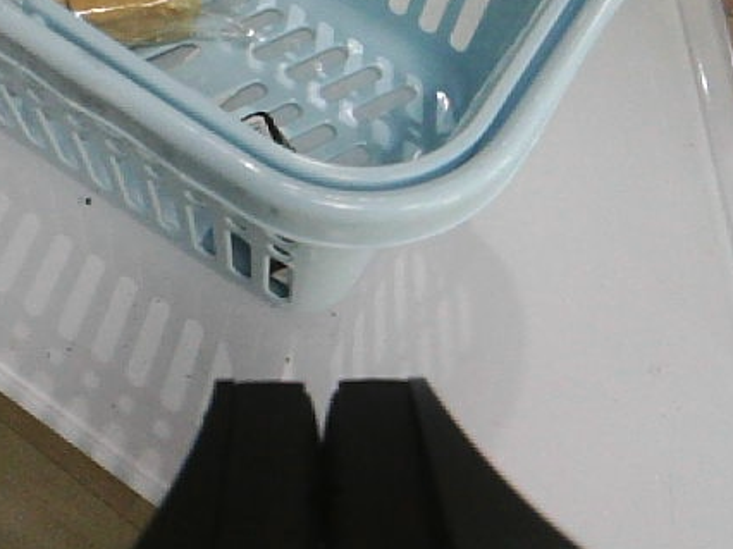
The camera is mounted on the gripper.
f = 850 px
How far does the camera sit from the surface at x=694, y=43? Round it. about 51 centimetres
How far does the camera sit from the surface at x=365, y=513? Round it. about 9 centimetres
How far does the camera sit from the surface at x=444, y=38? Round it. about 44 centimetres
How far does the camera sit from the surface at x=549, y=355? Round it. about 42 centimetres
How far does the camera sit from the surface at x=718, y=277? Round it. about 45 centimetres
